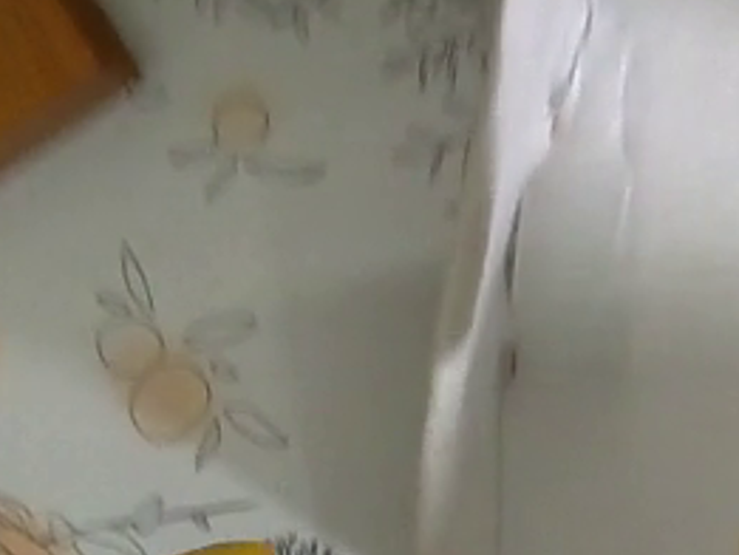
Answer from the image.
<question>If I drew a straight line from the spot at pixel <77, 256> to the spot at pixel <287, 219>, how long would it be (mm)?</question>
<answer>32 mm</answer>
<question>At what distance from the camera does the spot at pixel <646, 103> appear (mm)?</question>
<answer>156 mm</answer>
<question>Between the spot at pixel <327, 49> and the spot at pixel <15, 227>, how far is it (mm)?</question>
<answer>54 mm</answer>
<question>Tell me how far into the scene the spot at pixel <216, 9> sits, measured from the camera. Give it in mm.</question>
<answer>163 mm</answer>
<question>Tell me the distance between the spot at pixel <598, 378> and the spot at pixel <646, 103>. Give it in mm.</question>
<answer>41 mm</answer>
